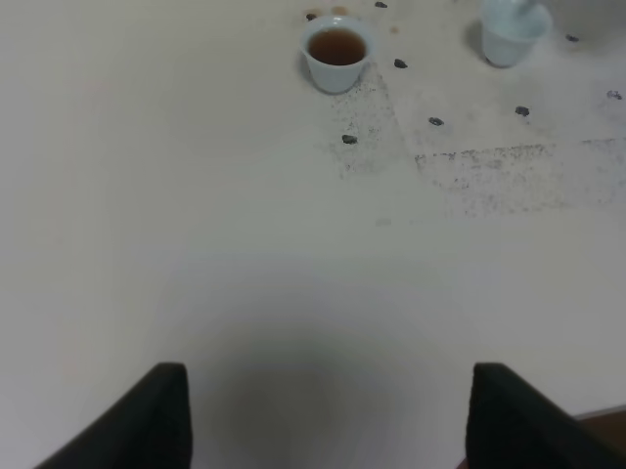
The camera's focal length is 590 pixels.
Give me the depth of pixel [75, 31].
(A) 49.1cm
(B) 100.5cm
A
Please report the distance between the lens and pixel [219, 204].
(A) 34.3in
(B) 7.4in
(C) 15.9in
C
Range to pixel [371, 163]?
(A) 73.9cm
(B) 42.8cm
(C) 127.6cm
B
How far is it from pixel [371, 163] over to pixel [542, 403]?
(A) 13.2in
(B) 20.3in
A
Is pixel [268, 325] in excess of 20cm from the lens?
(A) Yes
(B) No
A
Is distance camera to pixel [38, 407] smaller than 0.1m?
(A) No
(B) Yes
A
